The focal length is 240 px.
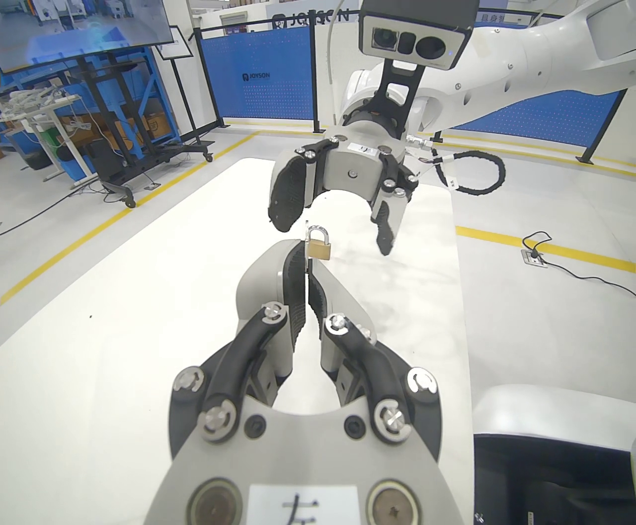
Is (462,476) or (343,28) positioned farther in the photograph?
(343,28)

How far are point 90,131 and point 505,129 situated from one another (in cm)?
438.7

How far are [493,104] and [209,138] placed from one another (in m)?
3.583

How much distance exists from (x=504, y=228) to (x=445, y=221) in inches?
56.02

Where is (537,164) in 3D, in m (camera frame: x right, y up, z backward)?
(2.255, 0.977, -2.189)

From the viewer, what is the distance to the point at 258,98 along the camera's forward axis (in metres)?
3.090

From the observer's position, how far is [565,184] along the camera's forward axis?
1.897 meters

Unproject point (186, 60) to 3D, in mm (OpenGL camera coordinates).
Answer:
(-1530, 2515, -2785)

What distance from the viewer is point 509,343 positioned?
973 mm

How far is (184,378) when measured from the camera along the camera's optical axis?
74 millimetres

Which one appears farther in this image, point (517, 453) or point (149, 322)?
point (517, 453)

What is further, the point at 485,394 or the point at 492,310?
the point at 492,310

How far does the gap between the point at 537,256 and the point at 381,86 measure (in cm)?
165.5

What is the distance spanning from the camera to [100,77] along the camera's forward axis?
5.617 ft

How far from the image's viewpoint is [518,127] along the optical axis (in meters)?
2.320

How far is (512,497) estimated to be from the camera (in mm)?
526

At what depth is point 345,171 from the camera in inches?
7.92
